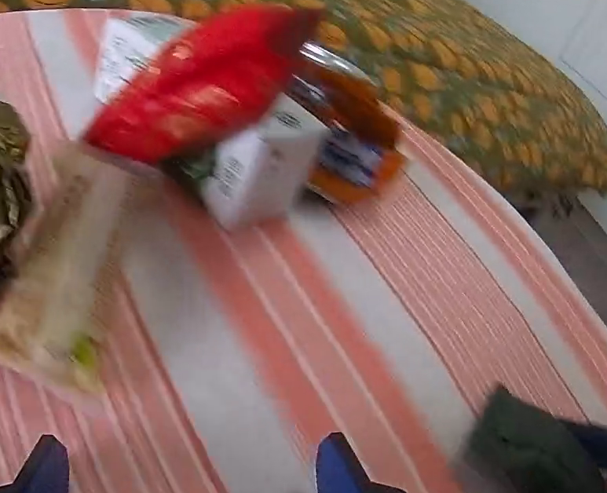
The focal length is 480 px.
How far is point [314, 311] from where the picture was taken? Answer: approximately 0.184 metres
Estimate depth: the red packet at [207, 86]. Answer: approximately 0.161 metres
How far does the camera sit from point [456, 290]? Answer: approximately 0.236 metres
